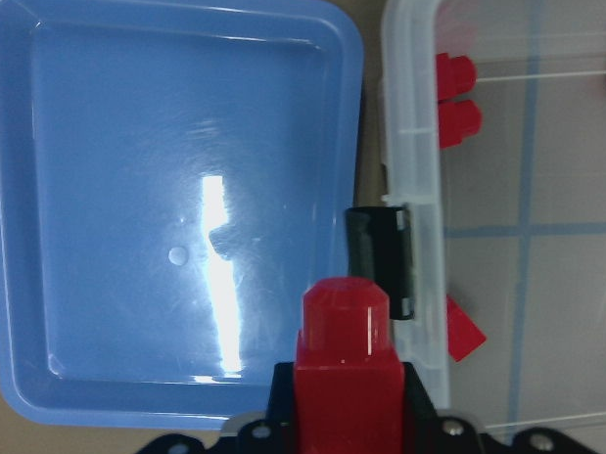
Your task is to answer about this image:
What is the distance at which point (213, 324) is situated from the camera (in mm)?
378

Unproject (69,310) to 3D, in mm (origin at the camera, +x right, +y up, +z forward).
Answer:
(-190, -68, 371)

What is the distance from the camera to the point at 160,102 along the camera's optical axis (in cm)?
34.2

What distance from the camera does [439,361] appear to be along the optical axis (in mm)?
206

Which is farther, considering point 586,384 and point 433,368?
point 586,384

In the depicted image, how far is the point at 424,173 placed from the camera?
7.55 inches

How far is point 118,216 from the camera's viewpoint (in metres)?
0.36

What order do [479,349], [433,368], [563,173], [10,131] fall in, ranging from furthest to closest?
1. [479,349]
2. [563,173]
3. [10,131]
4. [433,368]

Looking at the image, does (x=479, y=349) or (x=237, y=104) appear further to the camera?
(x=479, y=349)

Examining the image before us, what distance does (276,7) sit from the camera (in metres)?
0.31

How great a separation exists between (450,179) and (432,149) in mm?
184

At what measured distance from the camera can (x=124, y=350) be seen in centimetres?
38.0

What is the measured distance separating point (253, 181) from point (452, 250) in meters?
0.17

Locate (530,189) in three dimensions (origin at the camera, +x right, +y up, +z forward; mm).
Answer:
(185, 31, 367)

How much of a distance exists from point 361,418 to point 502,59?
312mm

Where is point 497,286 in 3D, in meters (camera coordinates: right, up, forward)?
(0.165, -0.050, 0.383)

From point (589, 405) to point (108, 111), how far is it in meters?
0.49

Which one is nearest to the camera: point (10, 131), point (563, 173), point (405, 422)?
point (405, 422)

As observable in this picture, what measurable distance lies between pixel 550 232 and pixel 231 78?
0.29 m

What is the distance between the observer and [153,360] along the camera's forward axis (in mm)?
382

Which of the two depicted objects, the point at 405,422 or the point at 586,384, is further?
the point at 586,384

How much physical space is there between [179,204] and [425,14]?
240mm

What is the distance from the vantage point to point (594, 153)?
363 millimetres
